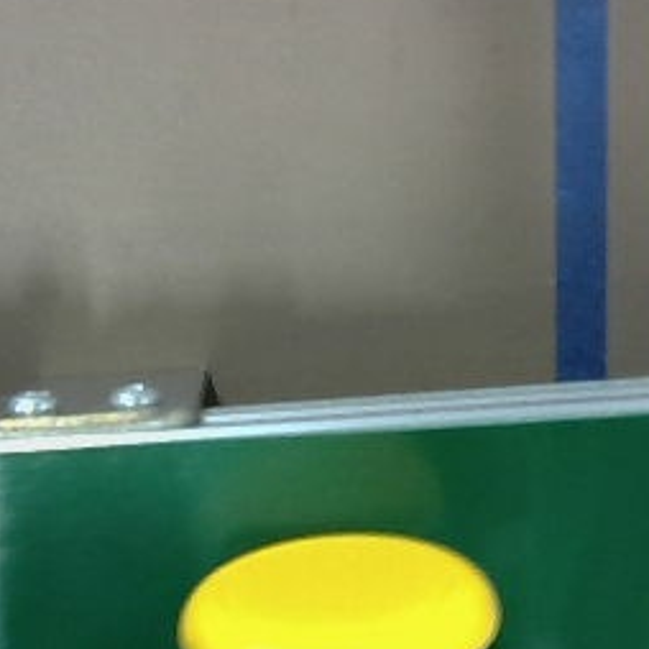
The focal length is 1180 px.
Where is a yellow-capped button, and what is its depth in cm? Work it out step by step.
Position in the image: (333, 622)
Edge pixels: (182, 623), (499, 623)
Size in pixels = 499 − 182 = 317 px
Real size ≈ 4.1 cm
Distance = focal length × real size ÷ size in pixels = 1180 × 4.1 ÷ 317 = 15.3 cm
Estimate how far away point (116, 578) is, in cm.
17.2
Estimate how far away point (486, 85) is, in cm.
22.6
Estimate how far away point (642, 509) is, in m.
0.17
